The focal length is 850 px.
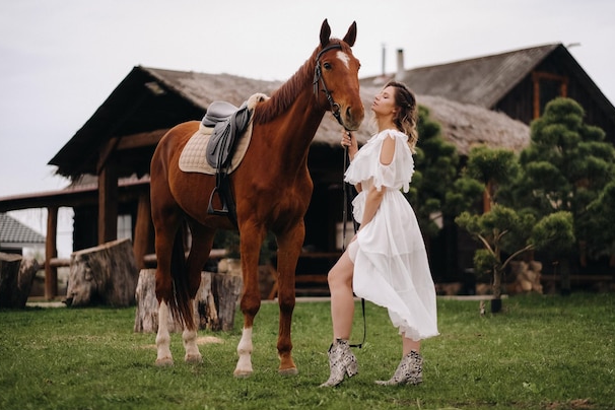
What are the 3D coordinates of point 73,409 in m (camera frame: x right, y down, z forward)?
(-1.28, 1.12, 4.66)

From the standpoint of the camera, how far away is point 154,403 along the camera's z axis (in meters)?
4.80

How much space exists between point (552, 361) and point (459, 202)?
6.94 meters

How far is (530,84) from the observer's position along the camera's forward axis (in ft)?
73.1

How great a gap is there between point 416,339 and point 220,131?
2.21m

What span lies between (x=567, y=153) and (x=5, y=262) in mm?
8849

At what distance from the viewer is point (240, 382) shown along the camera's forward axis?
18.2 feet

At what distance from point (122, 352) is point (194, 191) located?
5.38ft

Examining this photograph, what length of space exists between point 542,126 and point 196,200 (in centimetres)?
887

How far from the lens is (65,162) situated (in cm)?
1541

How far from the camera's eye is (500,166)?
11970mm

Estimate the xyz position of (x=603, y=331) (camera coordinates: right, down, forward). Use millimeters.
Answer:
(3187, 1361, 9170)

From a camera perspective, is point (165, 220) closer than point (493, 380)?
No

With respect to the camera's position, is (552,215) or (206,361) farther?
(552,215)

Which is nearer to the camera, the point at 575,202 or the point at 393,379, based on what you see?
the point at 393,379

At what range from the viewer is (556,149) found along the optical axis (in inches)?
550

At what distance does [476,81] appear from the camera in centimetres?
2282

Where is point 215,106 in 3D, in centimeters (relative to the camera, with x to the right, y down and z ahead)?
(-77, -83, 715)

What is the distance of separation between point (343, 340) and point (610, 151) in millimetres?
10263

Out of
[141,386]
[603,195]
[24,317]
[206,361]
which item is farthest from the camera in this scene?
[603,195]

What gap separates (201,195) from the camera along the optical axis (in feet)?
21.4

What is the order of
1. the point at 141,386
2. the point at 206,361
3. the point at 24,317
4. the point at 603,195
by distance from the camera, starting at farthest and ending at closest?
the point at 603,195 > the point at 24,317 > the point at 206,361 > the point at 141,386

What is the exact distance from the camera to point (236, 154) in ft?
20.2
